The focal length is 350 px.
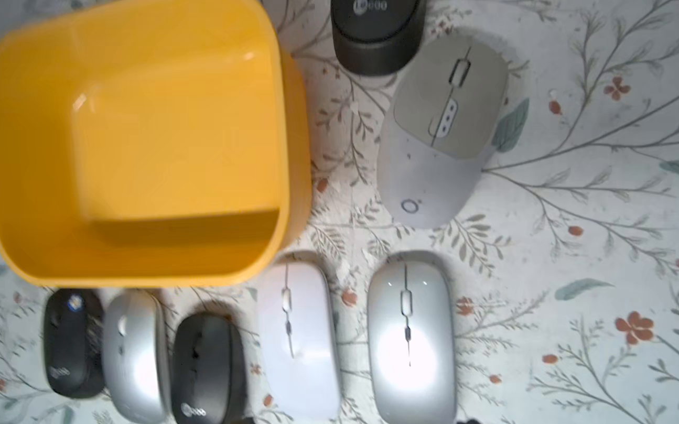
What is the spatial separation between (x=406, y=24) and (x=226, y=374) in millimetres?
266

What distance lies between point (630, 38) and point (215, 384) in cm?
35.5

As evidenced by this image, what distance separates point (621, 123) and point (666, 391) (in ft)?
0.51

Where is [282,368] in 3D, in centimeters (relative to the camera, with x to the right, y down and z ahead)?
(-4.2, 10.9, 25.9)

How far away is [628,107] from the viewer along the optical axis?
0.21 metres

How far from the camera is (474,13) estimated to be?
0.23 metres

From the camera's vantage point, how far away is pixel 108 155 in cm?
32.7

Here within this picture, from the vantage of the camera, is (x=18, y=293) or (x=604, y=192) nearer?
(x=604, y=192)

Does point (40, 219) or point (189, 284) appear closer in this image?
point (189, 284)

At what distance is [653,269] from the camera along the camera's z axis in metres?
0.20

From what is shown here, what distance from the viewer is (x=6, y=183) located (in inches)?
11.18

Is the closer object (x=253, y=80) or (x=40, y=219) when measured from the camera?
(x=253, y=80)

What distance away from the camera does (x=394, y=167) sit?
218 millimetres

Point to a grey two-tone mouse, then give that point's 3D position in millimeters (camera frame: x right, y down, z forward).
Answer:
(448, 131), at (63, -43, 202)

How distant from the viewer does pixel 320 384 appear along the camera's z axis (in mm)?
256

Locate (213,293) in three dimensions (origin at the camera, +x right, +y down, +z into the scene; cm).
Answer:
(-10.7, 6.5, 30.4)

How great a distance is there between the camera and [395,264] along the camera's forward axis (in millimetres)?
244

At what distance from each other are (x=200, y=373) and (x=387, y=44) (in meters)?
0.26
